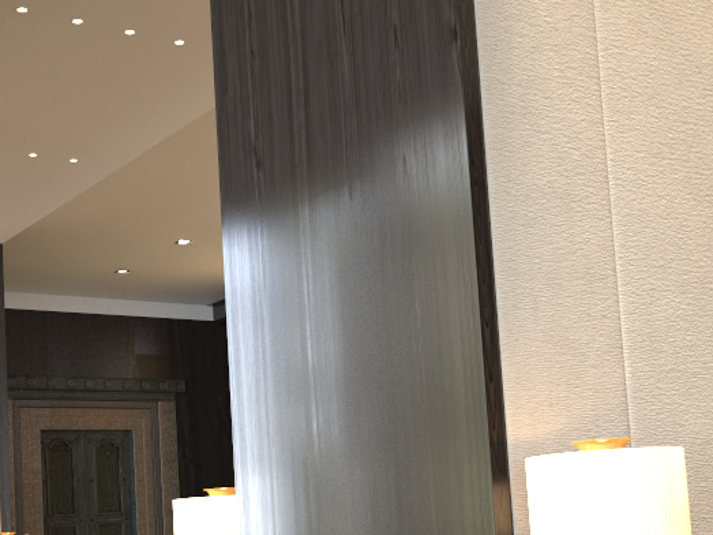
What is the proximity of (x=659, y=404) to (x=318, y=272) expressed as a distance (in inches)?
43.0

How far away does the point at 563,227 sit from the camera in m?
3.44

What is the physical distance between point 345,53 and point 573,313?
1.04 metres

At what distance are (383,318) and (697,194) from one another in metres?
1.11

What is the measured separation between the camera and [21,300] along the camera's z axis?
591 inches

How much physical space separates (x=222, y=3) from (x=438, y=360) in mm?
1734

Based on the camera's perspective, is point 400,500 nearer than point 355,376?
Yes

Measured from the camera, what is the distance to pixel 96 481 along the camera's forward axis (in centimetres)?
1523

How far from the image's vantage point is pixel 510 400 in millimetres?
3187

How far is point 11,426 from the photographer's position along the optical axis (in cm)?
1453

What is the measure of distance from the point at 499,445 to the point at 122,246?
10.4 meters

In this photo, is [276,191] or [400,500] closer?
[400,500]

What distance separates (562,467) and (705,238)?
4.33 ft

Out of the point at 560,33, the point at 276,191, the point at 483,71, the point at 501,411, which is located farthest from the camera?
the point at 276,191

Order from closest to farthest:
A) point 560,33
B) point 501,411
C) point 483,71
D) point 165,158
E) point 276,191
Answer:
point 501,411, point 483,71, point 560,33, point 276,191, point 165,158

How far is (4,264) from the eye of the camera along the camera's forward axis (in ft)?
44.4

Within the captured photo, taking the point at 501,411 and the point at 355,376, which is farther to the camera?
the point at 355,376

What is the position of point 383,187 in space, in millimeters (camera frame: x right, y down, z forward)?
(77, -225, 3515)

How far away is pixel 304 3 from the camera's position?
3.92 m

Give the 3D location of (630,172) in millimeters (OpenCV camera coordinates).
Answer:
(807, -274, 3666)

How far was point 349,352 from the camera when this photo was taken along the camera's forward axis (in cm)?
358

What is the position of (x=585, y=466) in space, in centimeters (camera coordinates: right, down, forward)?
(52, 45, 275)

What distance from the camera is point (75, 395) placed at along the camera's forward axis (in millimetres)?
15142
